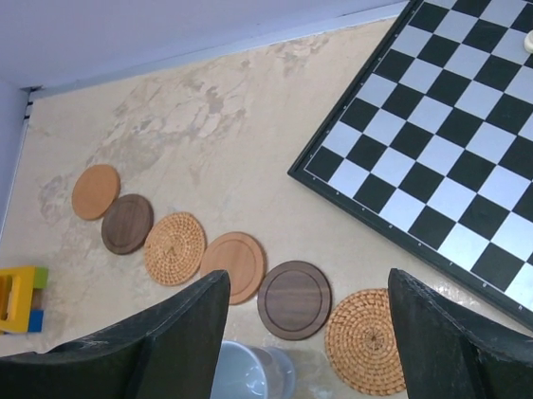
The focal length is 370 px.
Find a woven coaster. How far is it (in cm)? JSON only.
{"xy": [362, 353], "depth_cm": 38.6}
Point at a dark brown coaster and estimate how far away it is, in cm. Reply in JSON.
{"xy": [295, 296], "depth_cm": 42.3}
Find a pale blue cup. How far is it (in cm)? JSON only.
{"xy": [240, 392], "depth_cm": 38.7}
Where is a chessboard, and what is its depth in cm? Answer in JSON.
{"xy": [461, 144], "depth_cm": 38.7}
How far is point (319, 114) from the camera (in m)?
0.477
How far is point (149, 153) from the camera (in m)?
0.557
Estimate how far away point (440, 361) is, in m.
0.090
